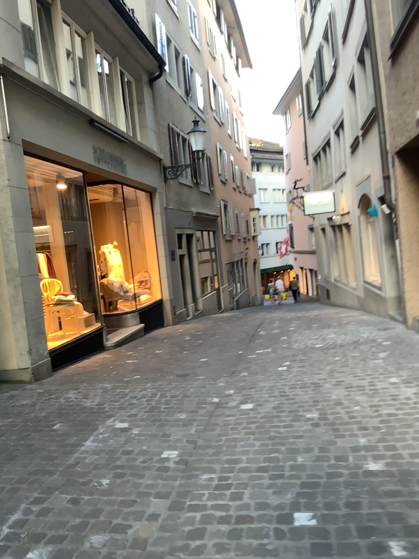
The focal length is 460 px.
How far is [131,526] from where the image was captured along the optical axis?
7.59ft

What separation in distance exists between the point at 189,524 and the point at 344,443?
3.98ft

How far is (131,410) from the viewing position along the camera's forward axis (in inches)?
161

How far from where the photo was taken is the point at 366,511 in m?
2.21

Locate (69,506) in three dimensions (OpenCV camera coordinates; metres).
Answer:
(-0.76, 1.27, 2.53)

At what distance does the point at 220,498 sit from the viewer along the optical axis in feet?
8.18

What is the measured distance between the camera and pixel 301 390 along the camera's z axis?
13.9ft

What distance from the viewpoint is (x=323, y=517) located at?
2.20 metres

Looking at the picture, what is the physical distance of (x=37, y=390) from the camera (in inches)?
192

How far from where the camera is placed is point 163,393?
461cm

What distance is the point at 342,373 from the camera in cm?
462

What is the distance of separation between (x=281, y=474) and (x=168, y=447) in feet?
2.96

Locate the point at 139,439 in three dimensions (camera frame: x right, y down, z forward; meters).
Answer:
(-0.51, 1.22, 3.42)

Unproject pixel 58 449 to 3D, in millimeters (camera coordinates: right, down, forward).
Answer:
(-1066, 1257, 3305)
